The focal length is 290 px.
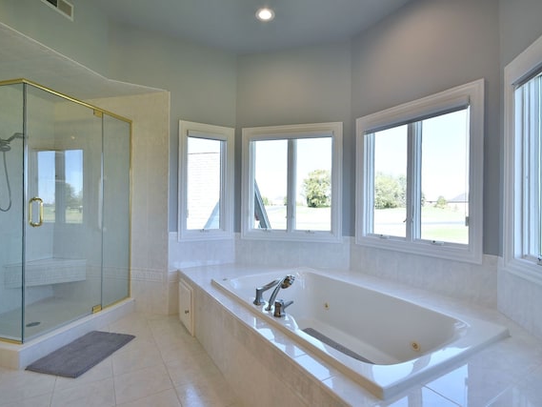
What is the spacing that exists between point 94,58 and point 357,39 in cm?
245

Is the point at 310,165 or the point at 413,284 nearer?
the point at 413,284

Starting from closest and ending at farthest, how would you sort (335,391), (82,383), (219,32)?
(335,391) → (82,383) → (219,32)

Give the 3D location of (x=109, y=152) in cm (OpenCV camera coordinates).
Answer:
(-168, -52, 303)

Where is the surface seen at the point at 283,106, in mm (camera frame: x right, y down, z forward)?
(132, -1038, 3134)

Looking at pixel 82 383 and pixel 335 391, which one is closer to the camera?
pixel 335 391

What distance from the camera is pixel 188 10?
2.58 metres

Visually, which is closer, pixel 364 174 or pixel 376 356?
pixel 376 356

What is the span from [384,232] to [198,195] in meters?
1.90

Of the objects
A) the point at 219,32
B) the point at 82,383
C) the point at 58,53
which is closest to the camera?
the point at 82,383

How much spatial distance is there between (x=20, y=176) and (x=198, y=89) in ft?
5.86

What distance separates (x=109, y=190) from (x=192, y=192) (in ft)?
2.83

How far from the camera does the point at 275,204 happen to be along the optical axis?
10.5 ft

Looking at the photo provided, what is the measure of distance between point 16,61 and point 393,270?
3535 millimetres

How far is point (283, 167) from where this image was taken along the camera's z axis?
3.19m

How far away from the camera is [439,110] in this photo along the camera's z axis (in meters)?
2.17

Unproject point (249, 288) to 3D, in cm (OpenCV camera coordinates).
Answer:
(-19, 75, 258)

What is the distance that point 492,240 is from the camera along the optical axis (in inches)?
74.9

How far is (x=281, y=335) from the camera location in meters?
1.46

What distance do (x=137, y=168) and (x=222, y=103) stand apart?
1.14 m

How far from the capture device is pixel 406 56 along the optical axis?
2.43 metres

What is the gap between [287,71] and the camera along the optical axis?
10.3 feet

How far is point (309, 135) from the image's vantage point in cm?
304
